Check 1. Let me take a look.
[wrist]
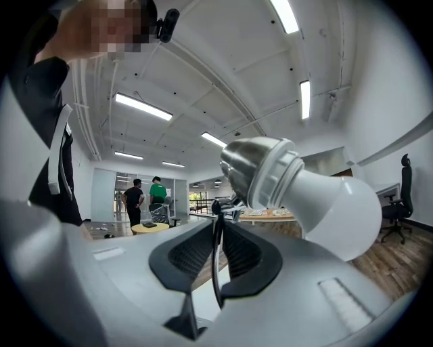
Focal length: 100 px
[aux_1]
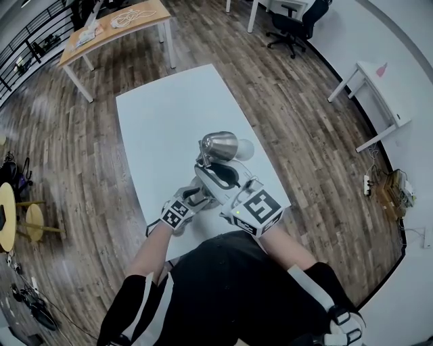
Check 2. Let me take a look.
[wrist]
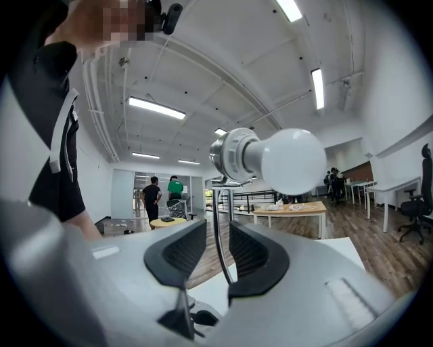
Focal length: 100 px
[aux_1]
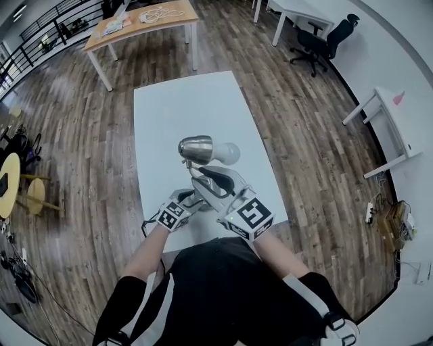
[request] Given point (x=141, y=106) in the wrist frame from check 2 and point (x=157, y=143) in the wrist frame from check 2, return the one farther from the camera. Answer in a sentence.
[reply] Point (x=157, y=143) in the wrist frame from check 2 is the more distant one.
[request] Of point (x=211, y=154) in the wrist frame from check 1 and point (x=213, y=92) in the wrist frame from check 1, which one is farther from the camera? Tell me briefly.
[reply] Point (x=211, y=154) in the wrist frame from check 1, by depth.
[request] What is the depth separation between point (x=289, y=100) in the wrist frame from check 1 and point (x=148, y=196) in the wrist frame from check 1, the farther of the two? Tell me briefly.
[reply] 2.44 metres behind.
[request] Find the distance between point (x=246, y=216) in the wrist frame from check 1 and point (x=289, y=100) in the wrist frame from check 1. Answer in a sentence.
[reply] My estimate is 3.15 metres.
